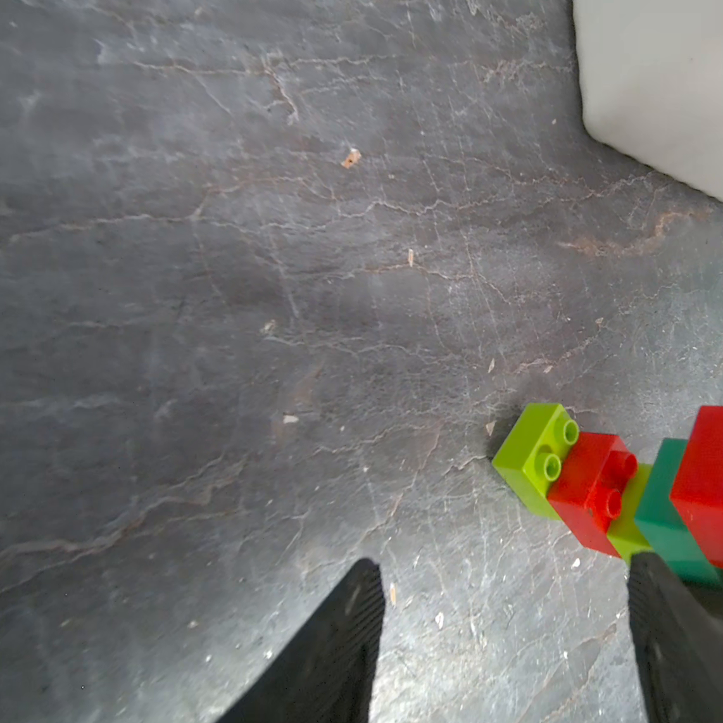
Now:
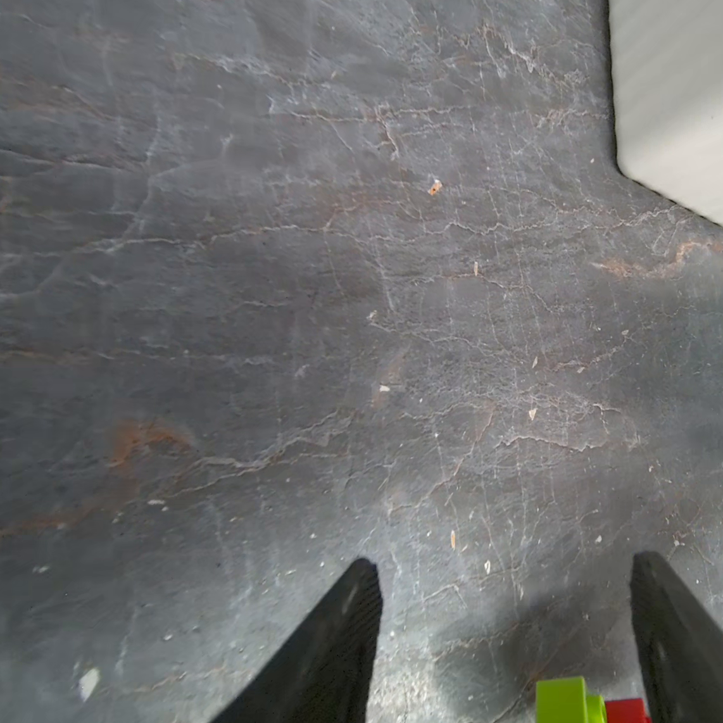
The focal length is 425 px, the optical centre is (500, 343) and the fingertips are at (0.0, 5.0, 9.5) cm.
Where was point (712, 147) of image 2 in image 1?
[693, 98]
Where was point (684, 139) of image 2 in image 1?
[661, 88]
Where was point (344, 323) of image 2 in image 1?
[228, 340]
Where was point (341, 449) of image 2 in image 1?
[230, 505]
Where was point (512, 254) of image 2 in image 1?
[457, 237]
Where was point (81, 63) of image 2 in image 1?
out of view
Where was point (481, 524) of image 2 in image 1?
[429, 570]
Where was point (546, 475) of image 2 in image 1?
[510, 498]
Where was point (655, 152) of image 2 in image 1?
[627, 107]
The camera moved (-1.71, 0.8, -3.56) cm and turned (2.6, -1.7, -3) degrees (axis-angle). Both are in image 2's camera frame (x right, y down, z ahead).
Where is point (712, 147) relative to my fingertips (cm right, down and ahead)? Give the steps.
Match in image 1: (693, 98)
Lens distortion: small
Corrected for the turn = (693, 98) rotated by (-2.6, 1.7, 3) degrees = (716, 130)
Disparity in y = 130 − 147 = -17 px
Pixels from centre = 130 − 343 = -213 px
Depth = (focal length × move down − pixels from centre × move ahead) / disparity = (425 × 0.8 − (-213) × (-3.56)) / (-17) = (340 − 758.28) / (-17) = -418.28 / (-17) = 24.6 cm
Right of the camera ≈ 12.3 cm
Down from the camera ≈ -10.6 cm
From the fingertips = (right, down, depth) − fingertips = (12.3, -10.6, 24.6) − (0.0, 5.0, 9.5) = (12.3, -15.6, 15.1) cm
If I closed now, would that point be between the fingertips? no
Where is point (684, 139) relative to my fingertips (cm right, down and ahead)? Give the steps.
Match in image 1: (661, 88)
Lens distortion: small
Corrected for the turn = (661, 88) rotated by (-2.6, 1.7, 3) degrees = (684, 120)
Disparity in y = 120 − 139 = -19 px
Pixels from centre = 120 − 343 = -223 px
Depth = (focal length × move down − pixels from centre × move ahead) / disparity = (425 × 0.8 − (-223) × (-3.56)) / (-19) = (340 − 793.88) / (-19) = -453.88 / (-19) = 23.9 cm
Right of the camera ≈ 10.4 cm
Down from the camera ≈ -10.7 cm
From the fingertips = (right, down, depth) − fingertips = (10.4, -10.7, 23.9) − (0.0, 5.0, 9.5) = (10.4, -15.7, 14.4) cm
If I closed now, would that point be between the fingertips? no
